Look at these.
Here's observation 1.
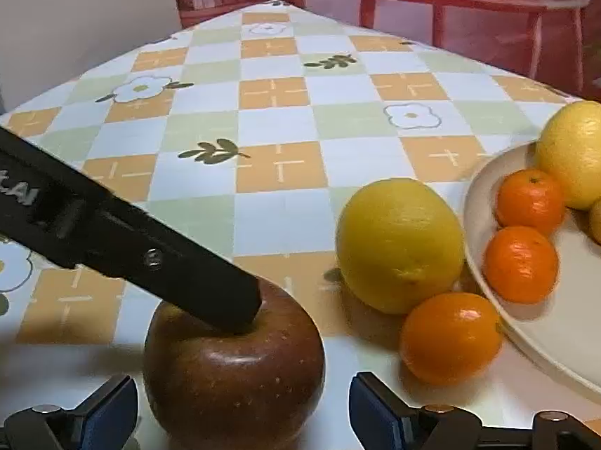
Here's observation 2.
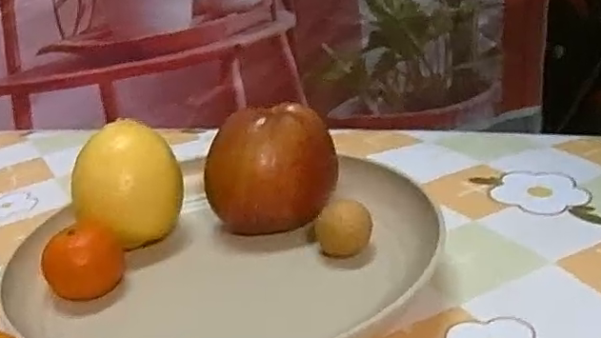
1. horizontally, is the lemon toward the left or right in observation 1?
right
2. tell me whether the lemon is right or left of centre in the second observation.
left
